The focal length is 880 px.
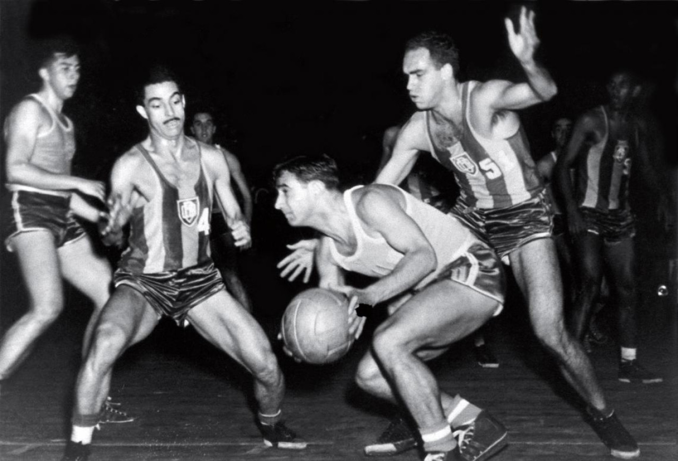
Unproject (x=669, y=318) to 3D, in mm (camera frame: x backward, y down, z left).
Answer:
(-9727, 972, -3656)

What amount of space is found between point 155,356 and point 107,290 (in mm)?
2950

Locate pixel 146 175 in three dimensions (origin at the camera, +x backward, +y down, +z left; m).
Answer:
(-4.60, -0.29, 1.00)

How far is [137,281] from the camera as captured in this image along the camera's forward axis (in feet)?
14.8

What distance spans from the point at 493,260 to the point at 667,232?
632 centimetres

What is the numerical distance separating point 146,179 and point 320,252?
3.25ft

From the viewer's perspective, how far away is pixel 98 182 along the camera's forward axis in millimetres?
4512

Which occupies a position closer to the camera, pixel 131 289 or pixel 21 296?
pixel 131 289

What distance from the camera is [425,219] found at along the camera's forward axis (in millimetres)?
4375

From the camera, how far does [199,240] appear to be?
4723 millimetres

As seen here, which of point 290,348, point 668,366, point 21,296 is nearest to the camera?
point 290,348

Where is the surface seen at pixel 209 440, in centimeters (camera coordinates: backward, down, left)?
(-489, 117, 72)

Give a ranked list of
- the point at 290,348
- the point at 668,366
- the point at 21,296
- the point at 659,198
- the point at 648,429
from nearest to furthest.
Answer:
the point at 290,348
the point at 648,429
the point at 668,366
the point at 659,198
the point at 21,296

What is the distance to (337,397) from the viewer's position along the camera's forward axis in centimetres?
605

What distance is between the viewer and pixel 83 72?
39.5 ft

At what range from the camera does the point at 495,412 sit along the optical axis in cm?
545

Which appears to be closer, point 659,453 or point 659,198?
point 659,453

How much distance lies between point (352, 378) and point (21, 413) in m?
2.42

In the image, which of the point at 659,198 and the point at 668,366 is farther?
the point at 659,198

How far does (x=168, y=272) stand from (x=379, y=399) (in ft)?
5.95

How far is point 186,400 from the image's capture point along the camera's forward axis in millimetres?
6043

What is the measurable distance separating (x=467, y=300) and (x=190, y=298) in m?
1.42

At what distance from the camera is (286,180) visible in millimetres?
4203
